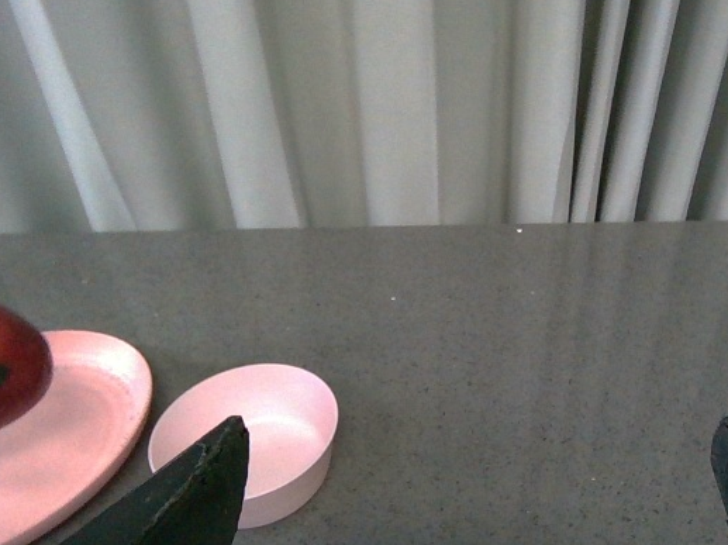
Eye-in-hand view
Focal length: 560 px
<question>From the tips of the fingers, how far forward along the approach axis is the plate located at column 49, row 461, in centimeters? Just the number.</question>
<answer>20</answer>
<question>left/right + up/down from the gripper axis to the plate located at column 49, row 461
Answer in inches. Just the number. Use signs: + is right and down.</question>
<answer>(-11, 9)</answer>
